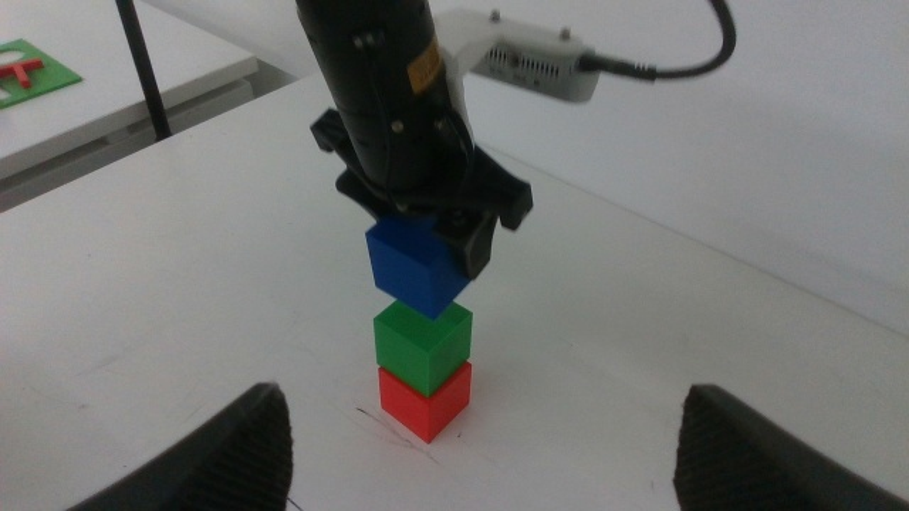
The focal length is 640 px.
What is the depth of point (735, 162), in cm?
60.4
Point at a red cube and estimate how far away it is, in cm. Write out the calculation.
Location: (421, 412)
Endpoints: (382, 406), (467, 401)
Apparent size = sqrt((467 - 382)**2 + (406 - 401)**2) = 85 px
Real size ~ 6.7 cm
Depth = focal length * real size / apparent size = 640 * 6.7 / 85 = 50.4 cm
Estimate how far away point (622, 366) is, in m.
0.554
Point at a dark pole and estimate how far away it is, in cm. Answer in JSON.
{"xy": [152, 100], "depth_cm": 80.8}
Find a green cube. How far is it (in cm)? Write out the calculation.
Location: (421, 345)
Endpoints: (377, 347), (469, 351)
Apparent size = sqrt((469 - 377)**2 + (351 - 347)**2) = 92 px
Real size ~ 6.7 cm
Depth = focal length * real size / apparent size = 640 * 6.7 / 92 = 46.6 cm
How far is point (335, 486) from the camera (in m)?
0.466
